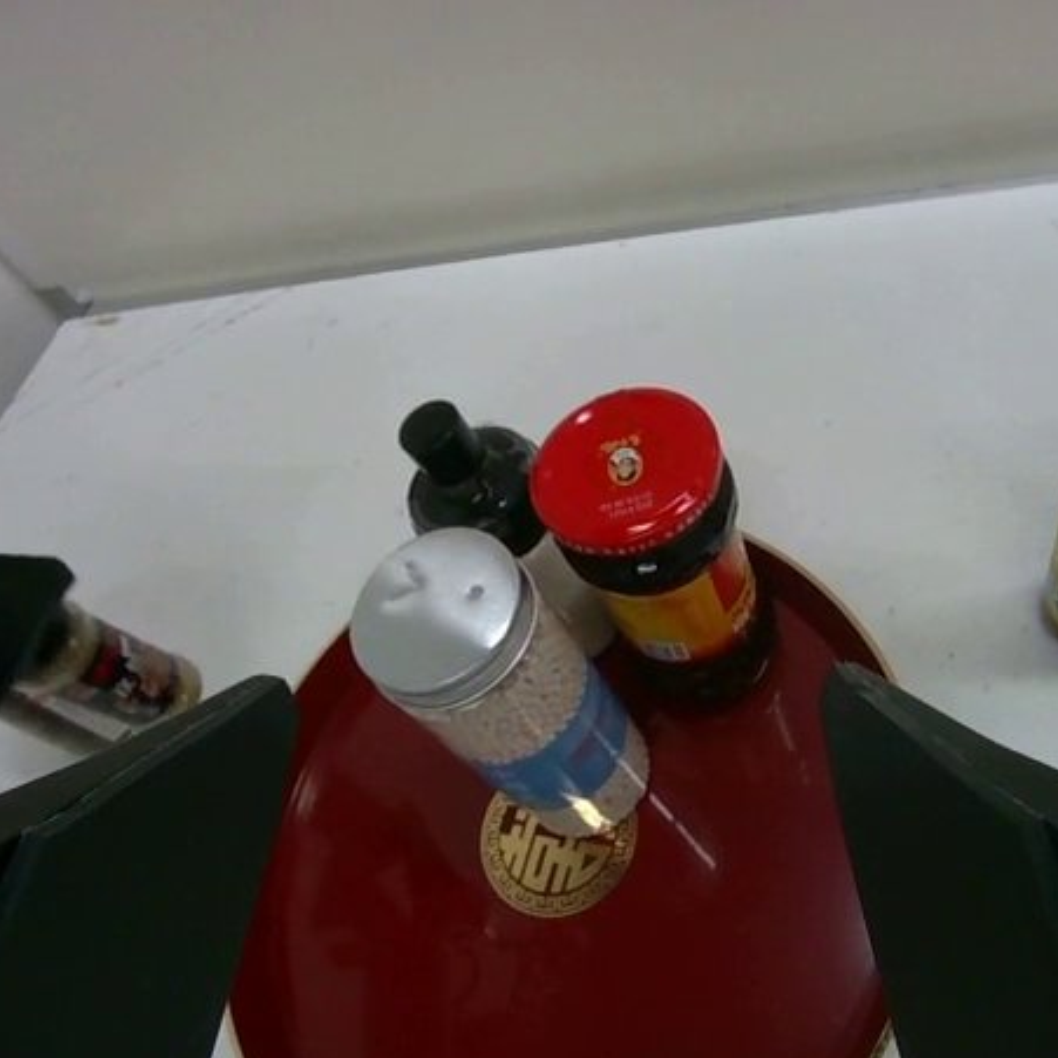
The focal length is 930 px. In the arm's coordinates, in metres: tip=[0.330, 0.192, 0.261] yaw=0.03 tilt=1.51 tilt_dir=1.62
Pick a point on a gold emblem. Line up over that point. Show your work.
Gold emblem: at (554, 850)
Going straight down, the gripper lands at: (794, 991)
Error right in the image ≈ -0.091 m
Error up in the image ≈ 0.062 m
Image right, in the arm's axes = (cos(yaw), sin(yaw)) = (cos(0.03), sin(0.03)) = (1.000, 0.030)
Image up, in the arm's axes = (-sin(yaw), cos(yaw)) = (-0.030, 1.000)
Move = error right · image right + error up · image up = -0.091 · (1.000, 0.030) + 0.062 · (-0.030, 1.000) = (-0.093, 0.059) m
New position = tip + move = (0.330, 0.192) + (-0.093, 0.059) = (0.237, 0.251) m
Length of the move = √((-0.093)² + 0.059²) = 0.110 m
Lined up before moving (within 0.02 m)? 0.110 ≥ 0.02, so no
